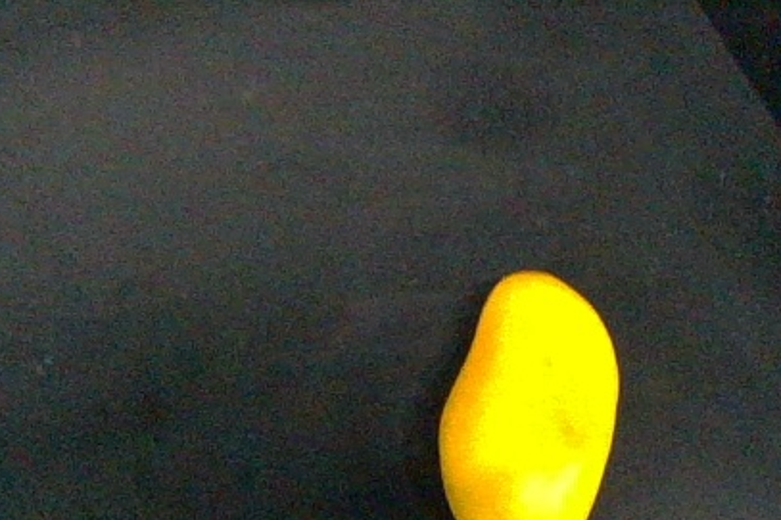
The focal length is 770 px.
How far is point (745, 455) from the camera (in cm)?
31.5
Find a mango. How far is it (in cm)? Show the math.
Position in the image: (528, 415)
Endpoints: (451, 389), (610, 451)
Size in pixels = √((610 − 451)² + (451 − 389)²) = 171 px
Actual size ≈ 6.3 cm
Distance from the camera = focal length × actual size ÷ size in pixels = 770 × 6.3 ÷ 171 = 28.4 cm
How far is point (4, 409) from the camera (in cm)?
32.1
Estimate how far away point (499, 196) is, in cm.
36.3
